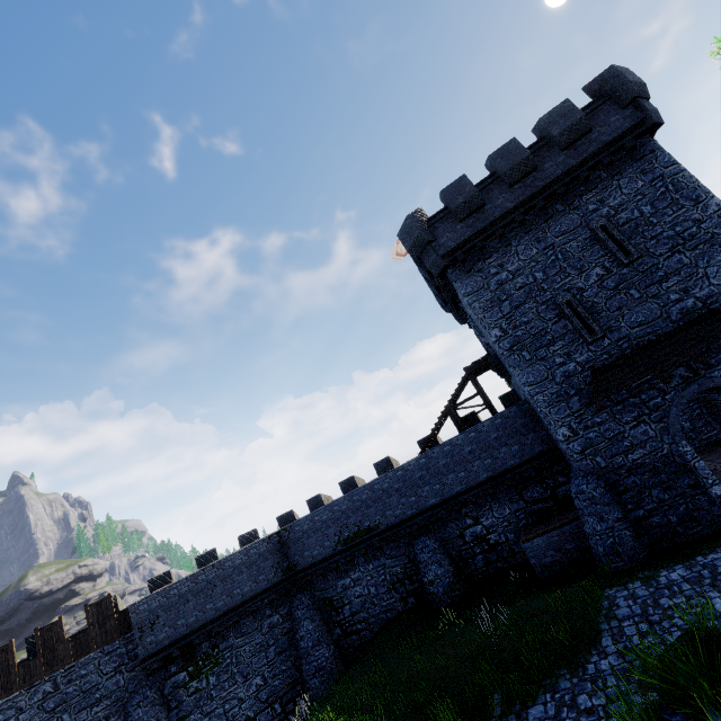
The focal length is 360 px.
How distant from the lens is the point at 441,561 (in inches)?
715

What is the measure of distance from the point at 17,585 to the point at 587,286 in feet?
384

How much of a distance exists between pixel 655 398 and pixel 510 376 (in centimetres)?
604

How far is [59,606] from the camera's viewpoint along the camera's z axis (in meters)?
79.6

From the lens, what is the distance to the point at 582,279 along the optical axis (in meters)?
15.3

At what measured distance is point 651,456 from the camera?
13.5 meters

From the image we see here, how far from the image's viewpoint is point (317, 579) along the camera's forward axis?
21391 millimetres

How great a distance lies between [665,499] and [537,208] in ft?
41.5

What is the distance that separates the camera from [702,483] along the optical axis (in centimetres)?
1271

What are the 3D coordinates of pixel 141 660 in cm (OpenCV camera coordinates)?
(-1083, 1483, 1781)

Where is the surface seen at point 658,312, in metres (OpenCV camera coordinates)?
(11.64, -1.87, 14.08)

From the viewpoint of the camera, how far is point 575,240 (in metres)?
15.6

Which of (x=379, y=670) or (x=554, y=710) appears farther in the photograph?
(x=379, y=670)

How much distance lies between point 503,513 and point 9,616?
108 m

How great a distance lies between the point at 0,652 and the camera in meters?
16.8

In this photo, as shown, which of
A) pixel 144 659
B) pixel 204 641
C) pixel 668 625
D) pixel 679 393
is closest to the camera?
pixel 668 625

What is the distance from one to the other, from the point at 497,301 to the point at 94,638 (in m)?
25.7

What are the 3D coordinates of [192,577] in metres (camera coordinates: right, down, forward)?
(-9.35, 12.04, 20.02)

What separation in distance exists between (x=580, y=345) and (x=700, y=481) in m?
6.11

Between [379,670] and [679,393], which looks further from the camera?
[379,670]

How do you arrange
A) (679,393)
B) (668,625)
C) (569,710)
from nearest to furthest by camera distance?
(569,710), (668,625), (679,393)

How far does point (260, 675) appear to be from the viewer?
19.3m
